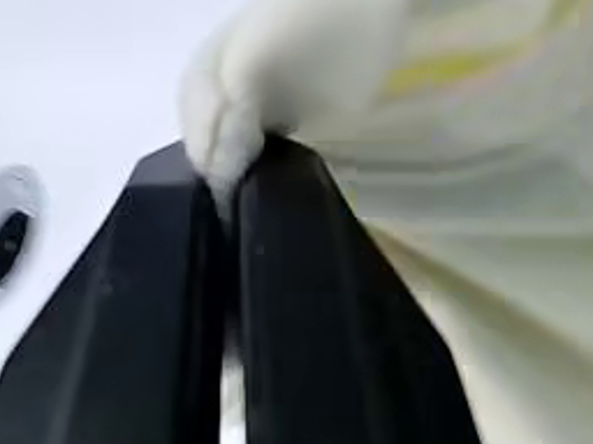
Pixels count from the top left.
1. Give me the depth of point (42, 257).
Looks like 30.6 cm.
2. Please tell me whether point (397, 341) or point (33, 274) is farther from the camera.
Point (33, 274), by depth.
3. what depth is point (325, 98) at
Roughly 8.3 cm from the viewpoint.
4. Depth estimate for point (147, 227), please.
Roughly 7.0 cm from the viewpoint.
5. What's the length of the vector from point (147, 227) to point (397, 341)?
2.7 cm
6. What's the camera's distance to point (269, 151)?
I'd estimate 7.8 cm.
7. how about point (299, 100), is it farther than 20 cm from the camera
No.
